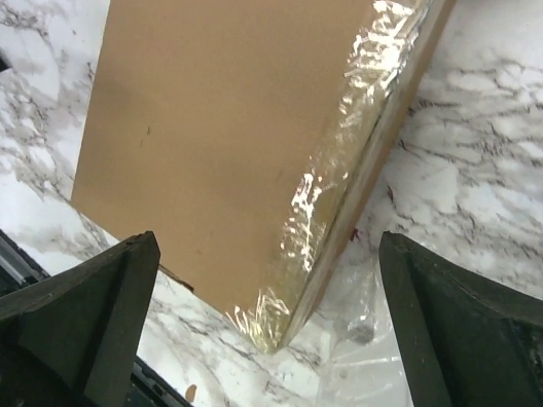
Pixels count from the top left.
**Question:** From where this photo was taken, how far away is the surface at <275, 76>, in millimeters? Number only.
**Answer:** 194

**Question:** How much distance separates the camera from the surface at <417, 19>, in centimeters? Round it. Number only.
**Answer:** 16

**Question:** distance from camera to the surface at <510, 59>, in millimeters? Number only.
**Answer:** 198

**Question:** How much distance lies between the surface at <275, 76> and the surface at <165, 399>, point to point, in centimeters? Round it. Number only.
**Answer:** 31

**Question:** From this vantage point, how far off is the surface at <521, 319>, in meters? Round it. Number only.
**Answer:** 0.07

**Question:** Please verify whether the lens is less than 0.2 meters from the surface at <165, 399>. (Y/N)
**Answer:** N

